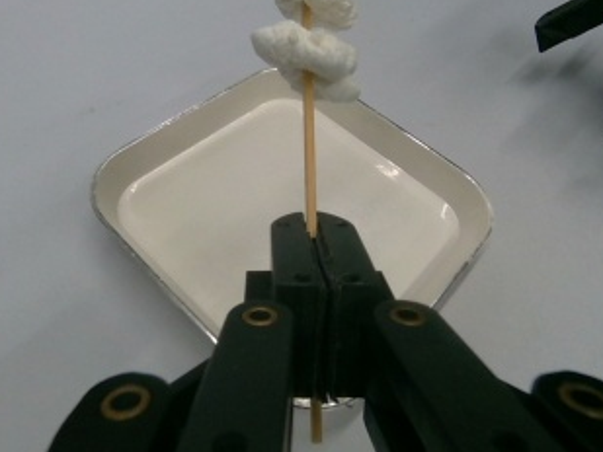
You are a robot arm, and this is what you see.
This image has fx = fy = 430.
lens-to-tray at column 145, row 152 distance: 7.9 inches
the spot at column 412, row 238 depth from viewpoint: 8.5 inches
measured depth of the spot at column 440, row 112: 11.0 inches
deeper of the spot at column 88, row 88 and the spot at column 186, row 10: the spot at column 186, row 10
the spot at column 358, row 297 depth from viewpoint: 3.0 inches
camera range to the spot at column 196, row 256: 7.4 inches
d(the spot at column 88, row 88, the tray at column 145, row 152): 2.9 inches
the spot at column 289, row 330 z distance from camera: 2.6 inches
